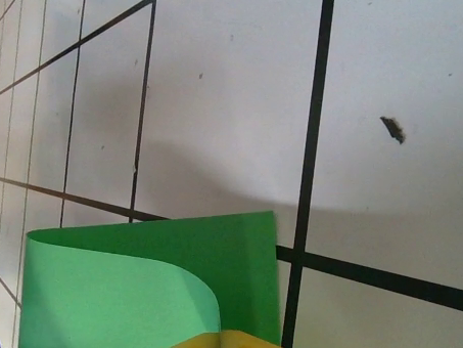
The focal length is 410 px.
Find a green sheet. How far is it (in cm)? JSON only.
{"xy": [117, 293], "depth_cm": 11.3}
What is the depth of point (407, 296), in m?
0.085
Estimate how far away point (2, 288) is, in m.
0.402
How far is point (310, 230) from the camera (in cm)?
10.6
